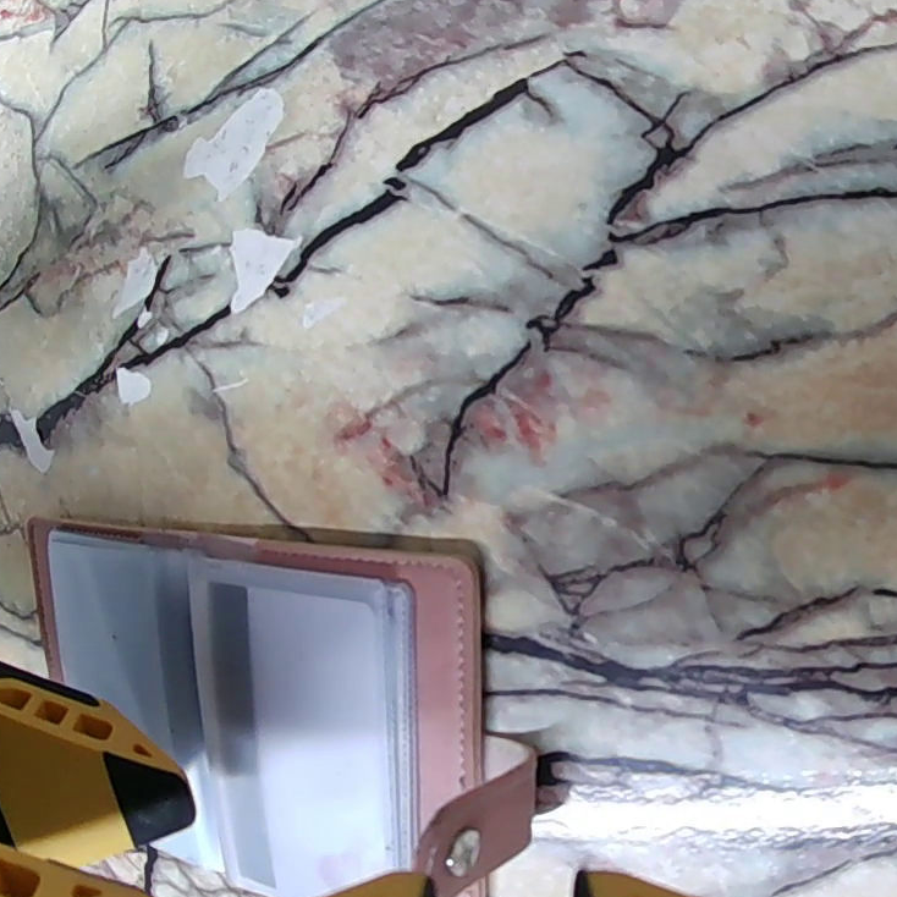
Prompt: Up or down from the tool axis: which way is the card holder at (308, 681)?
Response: Move the gripper down.

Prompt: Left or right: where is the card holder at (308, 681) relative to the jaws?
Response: Left for the card holder at (308, 681).

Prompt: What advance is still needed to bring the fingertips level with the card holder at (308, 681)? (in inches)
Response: That'd be 3.0 in.

